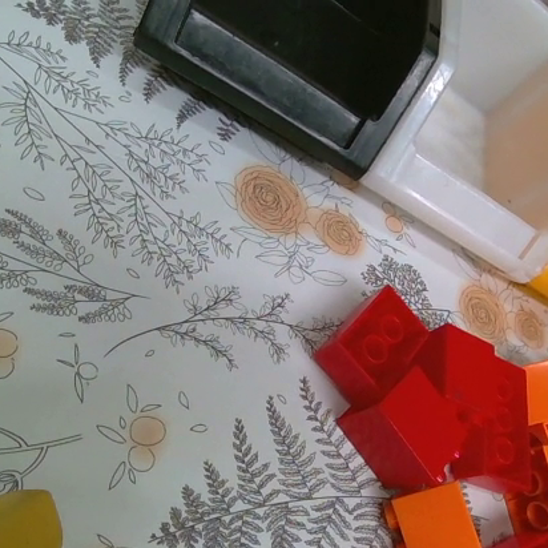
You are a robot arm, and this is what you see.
Can you tell me whether moving the gripper 62 mm forward would bring its fingertips beyond the orange brick at [434, 526]?
A: Yes B: No
B
To be centred horizontally in the shot, must the orange brick at [434, 526] move to the right or to the left?
A: right B: left
B
Left or right: which lateral move takes the gripper away from the red bricks at [407, 386]?
A: right B: left
B
Which way, up or down in the image, would the orange brick at [434, 526] have to slide to end up at the red bricks at [407, 386]?
A: up B: down
A
Picture the gripper moving 170 mm forward the way it points: would its fingertips end up short of the red bricks at [407, 386]?
A: Yes B: No
B
